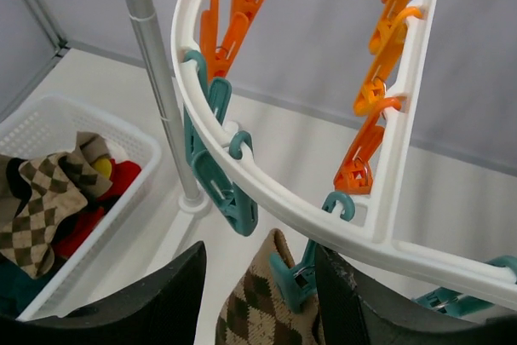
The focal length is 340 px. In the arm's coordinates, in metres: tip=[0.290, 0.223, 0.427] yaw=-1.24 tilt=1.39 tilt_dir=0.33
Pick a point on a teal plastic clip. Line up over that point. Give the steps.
Teal plastic clip: at (217, 94)
Where the gripper would land: (257, 269)
Error right in the image ≈ -0.024 m
Error up in the image ≈ 0.085 m
Image right, in the arm's axes = (cos(yaw), sin(yaw)) = (cos(-1.24), sin(-1.24)) = (0.325, -0.946)
Image up, in the arm's axes = (-sin(yaw), cos(yaw)) = (0.946, 0.325)
Move = error right * image right + error up * image up = -0.024 * (0.325, -0.946) + 0.085 * (0.946, 0.325) = (0.073, 0.050) m
New position = tip + move = (0.290, 0.223) + (0.073, 0.050) = (0.363, 0.273) m
Length of the move = sqrt(0.073^2 + 0.050^2) = 0.088 m
Lined up before moving (within 0.02 m)? 0.088 >= 0.02, so no
